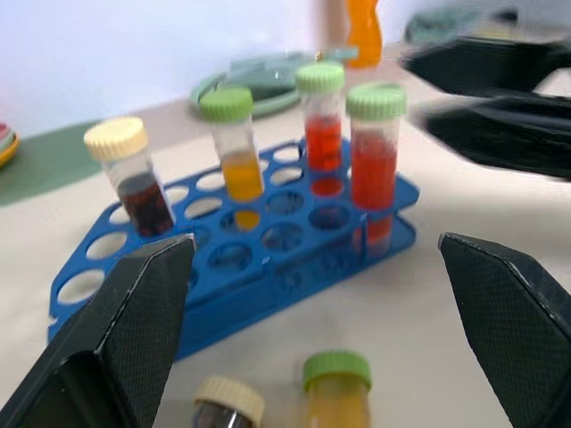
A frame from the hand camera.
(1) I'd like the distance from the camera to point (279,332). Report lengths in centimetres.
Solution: 22 cm
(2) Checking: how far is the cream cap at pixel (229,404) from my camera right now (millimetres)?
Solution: 162 mm
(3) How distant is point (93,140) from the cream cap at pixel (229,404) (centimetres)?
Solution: 16 cm
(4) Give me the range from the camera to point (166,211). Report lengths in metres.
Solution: 0.24 m
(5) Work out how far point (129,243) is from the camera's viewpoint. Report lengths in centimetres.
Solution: 24 cm
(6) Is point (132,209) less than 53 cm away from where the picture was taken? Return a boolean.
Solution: True
